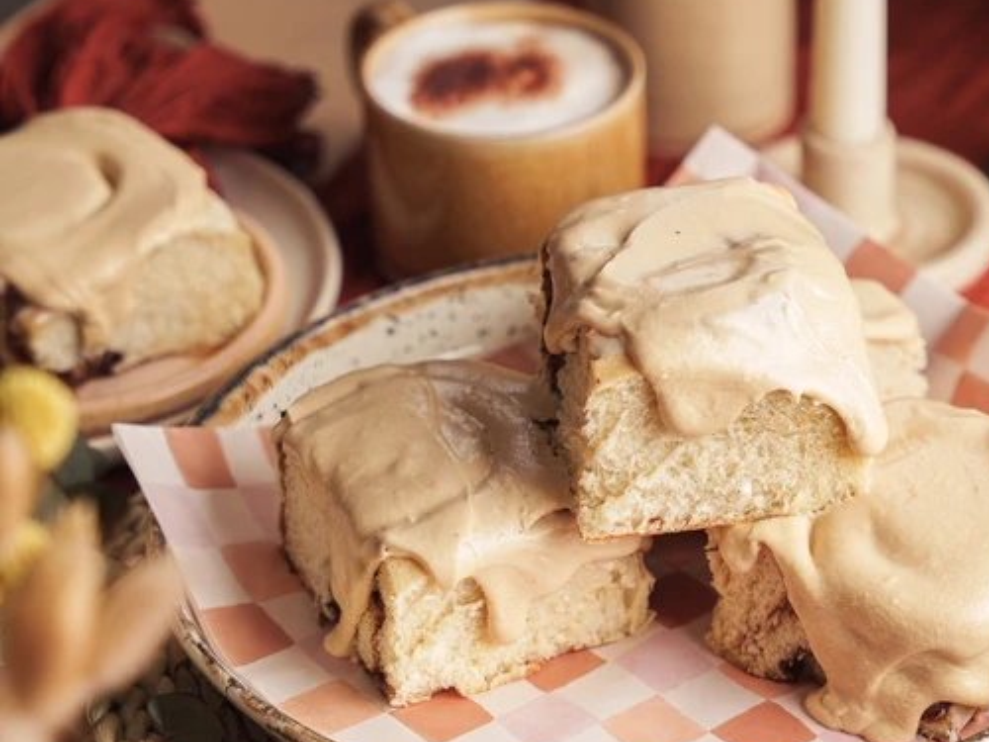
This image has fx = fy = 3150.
At what distance from the camera does the pink checkered paper liner appear, in cm? Roughly is fine.
81
i need the depth for the latte mug at pixel column 491, row 123
Report lengths in cm. Roughly is fine.
95
Which is at a greater distance from the camera, the spot at pixel column 972, row 240 or the spot at pixel column 384, row 529?
spot at pixel column 972, row 240
camera to the spot at pixel column 744, row 240 distance pls
Report lengths in cm. Roughly is fine.
79
Depth estimate for the spot at pixel column 628, row 224, please. Report lengths in cm. Roughly is fine.
79
Please compute the straight-line distance between the latte mug at pixel column 491, row 123 and the pink checkered paper liner at pixel column 661, row 671. Report lengths in cm. Roughly is fine.
22
The spot at pixel column 744, row 240 from the spot at pixel column 972, row 240, distance, in cm? Roughly is fine.
20
